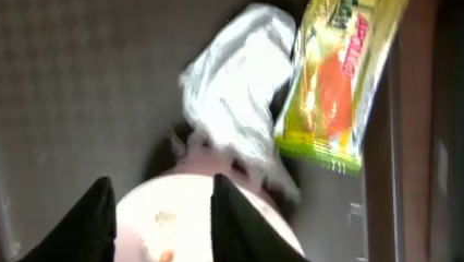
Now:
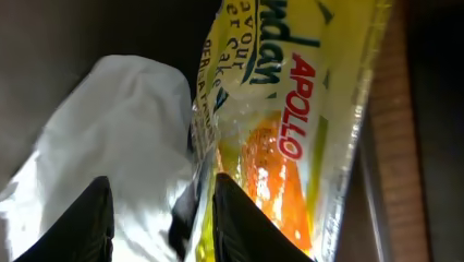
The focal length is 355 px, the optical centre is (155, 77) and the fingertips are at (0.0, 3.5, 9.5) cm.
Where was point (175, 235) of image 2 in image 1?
[273, 107]
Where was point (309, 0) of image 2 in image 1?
out of view
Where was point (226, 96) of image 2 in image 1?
[315, 32]
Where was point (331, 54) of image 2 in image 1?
[378, 15]
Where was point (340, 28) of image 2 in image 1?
[385, 1]
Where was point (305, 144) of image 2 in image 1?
[357, 67]
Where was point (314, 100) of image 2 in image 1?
[366, 41]
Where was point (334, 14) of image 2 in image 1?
out of view
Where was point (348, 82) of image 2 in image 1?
[384, 30]
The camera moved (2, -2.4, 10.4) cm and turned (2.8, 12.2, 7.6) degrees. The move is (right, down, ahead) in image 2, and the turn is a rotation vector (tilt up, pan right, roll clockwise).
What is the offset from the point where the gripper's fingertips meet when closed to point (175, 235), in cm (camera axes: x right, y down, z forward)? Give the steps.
Same point in image 1: (273, 107)
Lens distortion: small
Without the rotation = (273, 107) rotated by (-2.8, -12.2, -7.6) degrees = (198, 112)
Shift in y = 112 - 235 = -123 px
Pixels from centre = 112 - 77 = 35 px
Depth = (focal length * move down - pixels from centre * move ahead) / shift = (355 * (-2.4) - 35 * 10.4) / (-123) = (-852 - 364) / (-123) = -1216 / (-123) = 9.9 cm
Right of the camera = (x - centre x) * depth / focal length = (175 - 155) * 9.9 / 355 = 0.6 cm
Down from the camera = (y - centre y) * depth / focal length = (235 - 77) * 9.9 / 355 = 4.4 cm
Offset = (right, down, depth) - fingertips = (0.6, 4.4, 9.9) - (0.0, 3.5, 9.5) = (0.6, 0.9, 0.4) cm
Would closing now pinch that exact spot? maybe
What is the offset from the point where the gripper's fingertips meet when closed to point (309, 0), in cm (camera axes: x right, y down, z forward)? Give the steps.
Same point in image 1: out of view, so can't triangulate
Depth by eye ~ 9.0 cm
Right of the camera = (x - centre x) * depth / focal length = (309 - 155) * 9.0 / 355 = 3.9 cm
Down from the camera = (y - centre y) * depth / focal length = (0 - 77) * 9.0 / 355 = -2.0 cm
Offset = (right, down, depth) - fingertips = (3.9, -2.0, 9.0) - (0.0, 3.5, 9.5) = (3.9, -5.5, -0.5) cm
Would closing now pinch that exact spot? no
